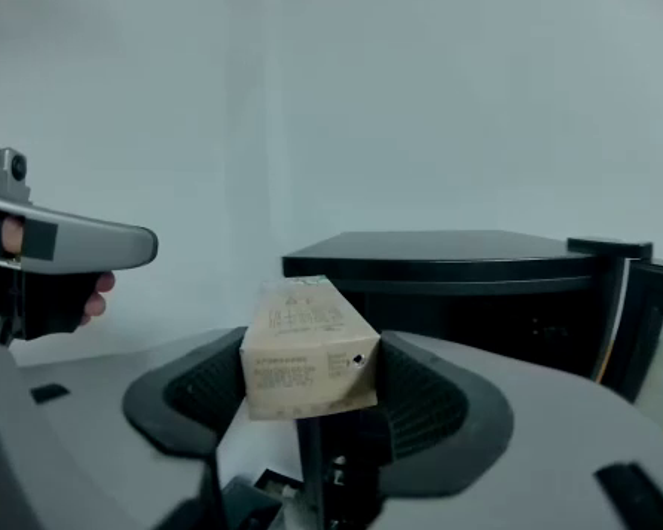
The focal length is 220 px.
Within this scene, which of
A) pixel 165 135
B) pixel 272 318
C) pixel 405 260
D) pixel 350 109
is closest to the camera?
pixel 272 318

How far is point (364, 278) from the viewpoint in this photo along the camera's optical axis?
0.214 meters

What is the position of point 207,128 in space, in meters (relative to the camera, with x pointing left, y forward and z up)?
(0.337, 0.482, 0.363)

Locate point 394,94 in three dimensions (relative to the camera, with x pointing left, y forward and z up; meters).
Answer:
(-0.163, 0.443, 0.411)

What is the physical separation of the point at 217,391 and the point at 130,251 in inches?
3.82

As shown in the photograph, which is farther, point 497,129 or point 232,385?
point 497,129

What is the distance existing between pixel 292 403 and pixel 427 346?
0.056 metres

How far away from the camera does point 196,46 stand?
1.218 feet

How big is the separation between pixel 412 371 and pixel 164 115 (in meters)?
0.622

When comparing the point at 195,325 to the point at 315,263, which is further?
the point at 195,325

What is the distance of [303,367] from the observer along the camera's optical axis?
0.277ft

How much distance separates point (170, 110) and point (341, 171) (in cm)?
45.1

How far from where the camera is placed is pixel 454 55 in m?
0.374

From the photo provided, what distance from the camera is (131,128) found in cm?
29.9

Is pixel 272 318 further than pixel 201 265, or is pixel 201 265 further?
pixel 201 265

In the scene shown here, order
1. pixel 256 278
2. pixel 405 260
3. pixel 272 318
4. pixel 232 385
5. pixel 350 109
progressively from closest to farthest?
pixel 232 385, pixel 272 318, pixel 405 260, pixel 350 109, pixel 256 278

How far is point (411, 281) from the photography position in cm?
20.3

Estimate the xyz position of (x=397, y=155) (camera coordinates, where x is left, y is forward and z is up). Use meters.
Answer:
(-0.162, 0.484, 0.258)

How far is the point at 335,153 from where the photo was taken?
520 mm

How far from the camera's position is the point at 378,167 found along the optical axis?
50.3 centimetres

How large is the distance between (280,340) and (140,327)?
0.487 metres

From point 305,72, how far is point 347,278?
1.987 feet

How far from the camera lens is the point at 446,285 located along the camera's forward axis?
19.5 centimetres
